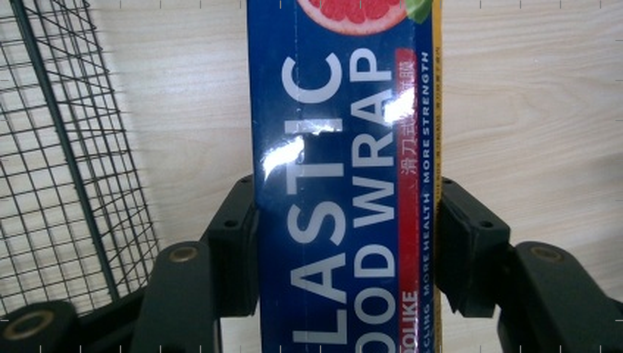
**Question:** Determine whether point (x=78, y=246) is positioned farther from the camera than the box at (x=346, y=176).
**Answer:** Yes

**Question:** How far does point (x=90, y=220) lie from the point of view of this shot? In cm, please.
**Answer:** 14.4

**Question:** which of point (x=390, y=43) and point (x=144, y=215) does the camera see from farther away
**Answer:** point (x=144, y=215)

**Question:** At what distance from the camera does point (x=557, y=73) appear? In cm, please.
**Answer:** 26.4

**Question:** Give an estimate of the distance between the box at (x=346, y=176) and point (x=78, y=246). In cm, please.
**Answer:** 22.7

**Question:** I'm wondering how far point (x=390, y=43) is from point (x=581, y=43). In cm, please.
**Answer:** 29.0

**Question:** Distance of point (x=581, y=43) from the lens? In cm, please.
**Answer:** 26.4

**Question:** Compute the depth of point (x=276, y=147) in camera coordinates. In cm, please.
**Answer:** 8.0

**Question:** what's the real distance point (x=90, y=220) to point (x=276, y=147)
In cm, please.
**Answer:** 11.5

